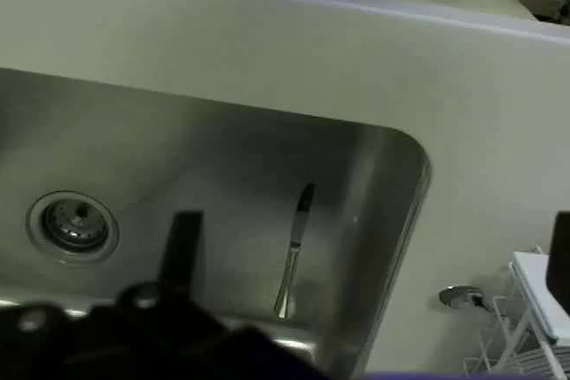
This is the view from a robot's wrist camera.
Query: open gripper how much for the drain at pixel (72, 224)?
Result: Maybe 11.2 cm.
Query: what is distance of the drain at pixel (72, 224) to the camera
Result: 81.2 cm, roughly.
